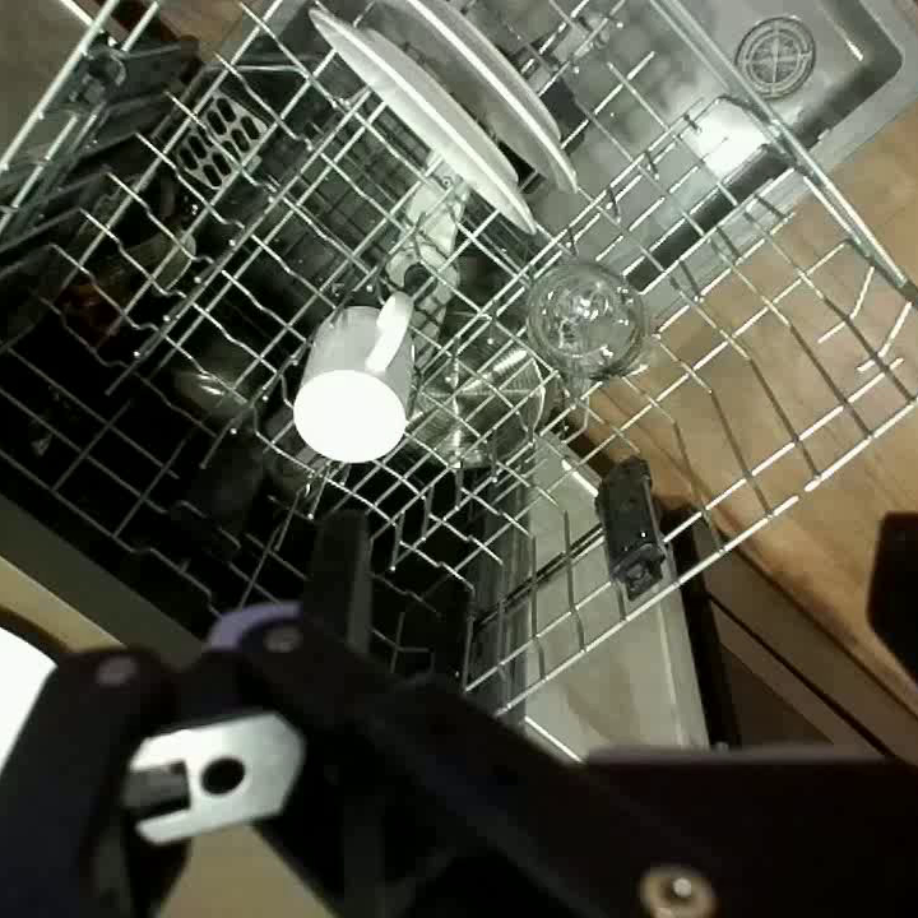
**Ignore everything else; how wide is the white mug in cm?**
about 7.7 centimeters

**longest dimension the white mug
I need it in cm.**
about 12.3 centimeters

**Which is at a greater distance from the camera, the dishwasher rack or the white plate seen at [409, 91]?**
the dishwasher rack

